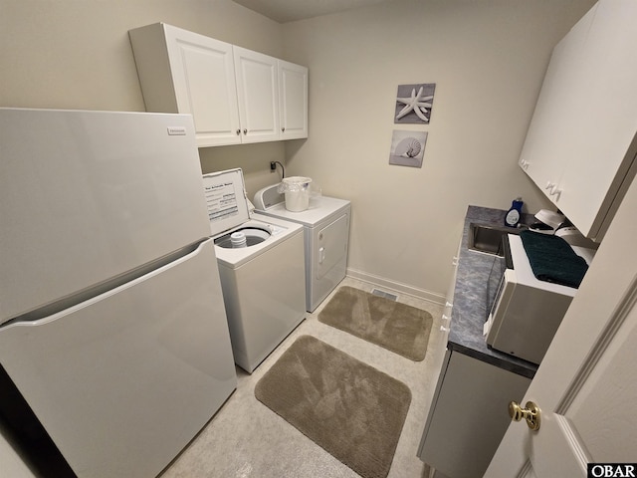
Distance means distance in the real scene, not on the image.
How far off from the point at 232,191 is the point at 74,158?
3.89ft

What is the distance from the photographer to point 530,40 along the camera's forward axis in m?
1.59

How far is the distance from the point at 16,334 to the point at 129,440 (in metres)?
0.69

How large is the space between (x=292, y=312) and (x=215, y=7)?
2.24 m

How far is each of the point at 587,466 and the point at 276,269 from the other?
4.94 ft

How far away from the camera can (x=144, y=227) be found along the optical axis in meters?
0.96

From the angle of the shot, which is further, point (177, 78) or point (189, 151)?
point (177, 78)

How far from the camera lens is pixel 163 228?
3.38 ft

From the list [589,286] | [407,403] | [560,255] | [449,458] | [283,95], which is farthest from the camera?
[283,95]

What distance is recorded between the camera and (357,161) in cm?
242

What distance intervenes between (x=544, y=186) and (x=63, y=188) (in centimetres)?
180

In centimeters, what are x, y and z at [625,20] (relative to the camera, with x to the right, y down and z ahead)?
(85, -61, 71)

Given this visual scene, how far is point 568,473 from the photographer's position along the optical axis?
0.46m

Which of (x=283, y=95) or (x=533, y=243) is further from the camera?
(x=283, y=95)

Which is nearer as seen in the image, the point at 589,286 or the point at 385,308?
the point at 589,286

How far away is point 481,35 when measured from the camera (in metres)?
1.70

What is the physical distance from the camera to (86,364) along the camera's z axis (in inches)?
34.4

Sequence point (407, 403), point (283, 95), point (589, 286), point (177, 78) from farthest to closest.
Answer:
1. point (283, 95)
2. point (407, 403)
3. point (177, 78)
4. point (589, 286)

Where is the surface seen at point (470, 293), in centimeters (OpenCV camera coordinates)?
(72, 26, 121)

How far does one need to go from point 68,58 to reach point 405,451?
2636 mm

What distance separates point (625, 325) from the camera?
0.41 m

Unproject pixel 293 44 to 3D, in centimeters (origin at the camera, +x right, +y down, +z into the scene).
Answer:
(-23, -177, 232)

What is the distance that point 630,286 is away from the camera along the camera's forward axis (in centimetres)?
41
